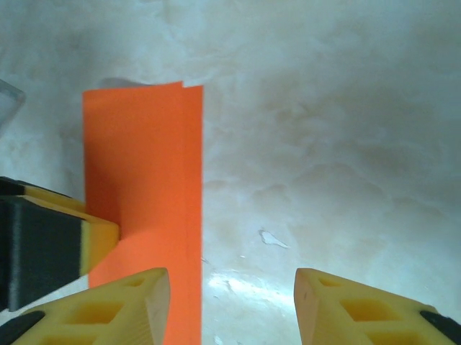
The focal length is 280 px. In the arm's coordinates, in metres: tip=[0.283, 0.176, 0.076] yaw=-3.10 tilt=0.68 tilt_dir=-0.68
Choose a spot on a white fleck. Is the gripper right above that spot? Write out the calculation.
White fleck: at (268, 237)
Going straight down, the gripper lands at: (296, 239)
Offset right in the image ≈ -0.016 m
Offset up in the image ≈ 0.000 m
Image right, in the arm's axes = (cos(yaw), sin(yaw)) = (cos(-3.10), sin(-3.10)) = (-0.999, -0.042)
Image up, in the arm's axes = (-sin(yaw), cos(yaw)) = (0.042, -0.999)
Move = offset right × image right + offset up × image up = -0.016 × (-0.999, -0.042) + 0.000 × (0.042, -0.999) = (0.016, 0.001) m
New position = tip + move = (0.283, 0.176) + (0.016, 0.001) = (0.299, 0.177) m
Length of the move = √(0.016² + 0.001²) = 0.016 m
Lined up (within 0.02 m)? 0.016 < 0.02, so yes
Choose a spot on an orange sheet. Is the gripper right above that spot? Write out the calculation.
Orange sheet: at (142, 131)
Going straight down, the gripper lands at: (296, 239)
Offset right in the image ≈ -0.109 m
Offset up in the image ≈ 0.065 m
Image right, in the arm's axes = (cos(yaw), sin(yaw)) = (cos(-3.10), sin(-3.10)) = (-0.999, -0.042)
Image up, in the arm's axes = (-sin(yaw), cos(yaw)) = (0.042, -0.999)
Move = offset right × image right + offset up × image up = -0.109 × (-0.999, -0.042) + 0.065 × (0.042, -0.999) = (0.112, -0.060) m
New position = tip + move = (0.283, 0.176) + (0.112, -0.060) = (0.395, 0.116) m
Length of the move = √(0.112² + (-0.060)²) = 0.127 m
Lined up (within 0.02 m)? 0.127 ≥ 0.02, so no
